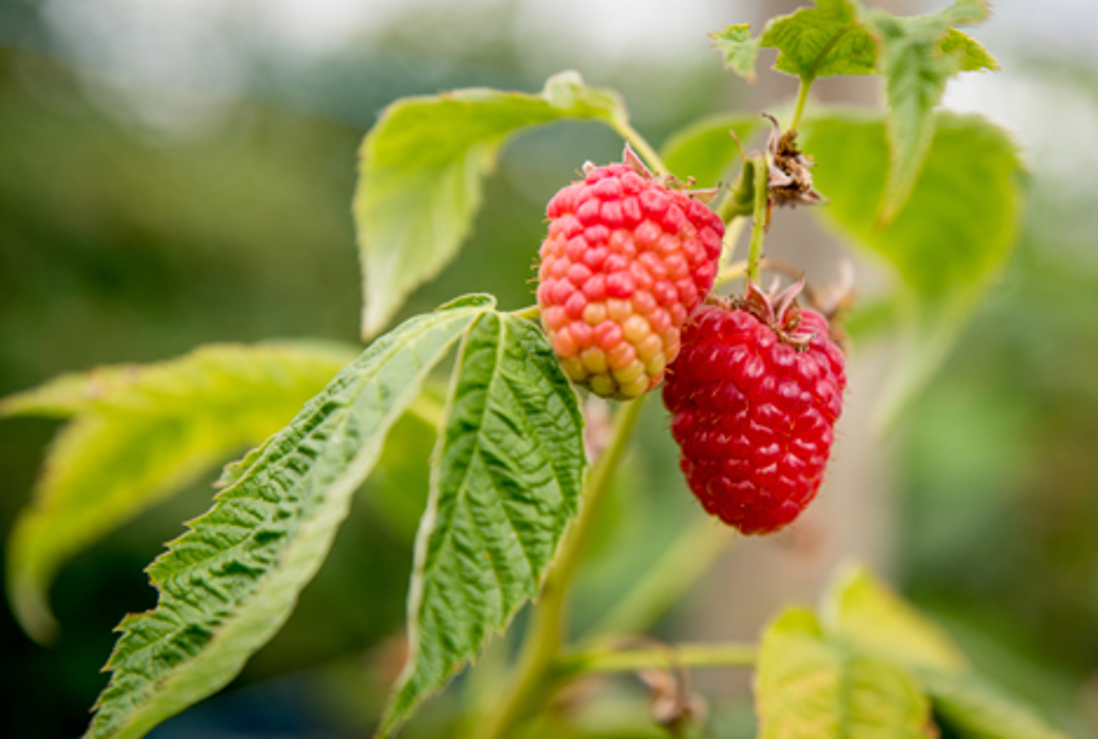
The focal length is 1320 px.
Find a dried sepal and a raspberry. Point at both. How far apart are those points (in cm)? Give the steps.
Dried sepal: at (789, 170), depth ~ 12.2 cm
Raspberry: at (622, 275), depth ~ 11.7 cm
Offset in the image plane ~ 1.9 cm
Depth offset = 12.2 - 11.7 = 0.5 cm
Distance = sqrt(offset in the image plane**2 + depth offset**2) = sqrt(1.9**2 + 0.5**2) = 2.0 cm
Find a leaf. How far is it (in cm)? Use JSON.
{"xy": [927, 226], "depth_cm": 17.3}
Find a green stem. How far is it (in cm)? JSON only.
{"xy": [660, 658], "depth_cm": 16.1}
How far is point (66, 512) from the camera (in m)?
0.182
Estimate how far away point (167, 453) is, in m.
0.182
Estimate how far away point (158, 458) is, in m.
0.182
